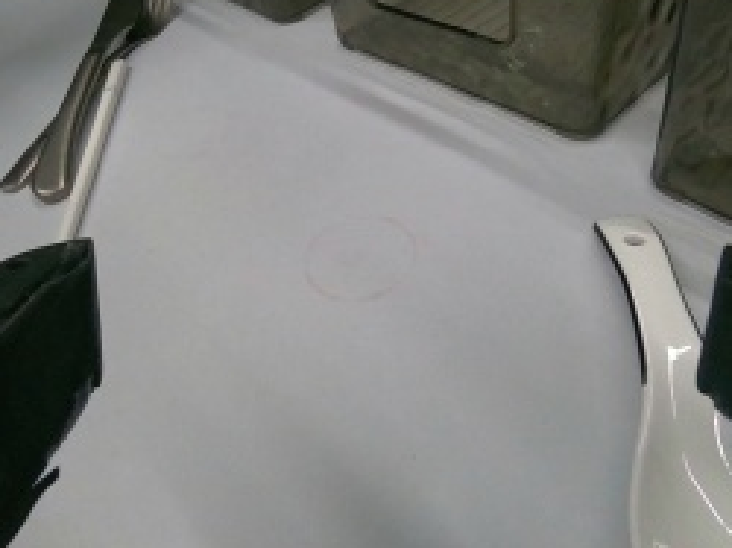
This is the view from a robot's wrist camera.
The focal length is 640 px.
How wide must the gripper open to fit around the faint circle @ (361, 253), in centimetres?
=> 3.9 centimetres wide.
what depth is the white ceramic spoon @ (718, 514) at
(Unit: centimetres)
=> Close to 14.4 centimetres.
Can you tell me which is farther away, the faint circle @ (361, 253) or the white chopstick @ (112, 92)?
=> The white chopstick is the farther one.
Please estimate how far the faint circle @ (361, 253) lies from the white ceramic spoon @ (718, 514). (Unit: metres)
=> Somewhere around 0.125 metres.
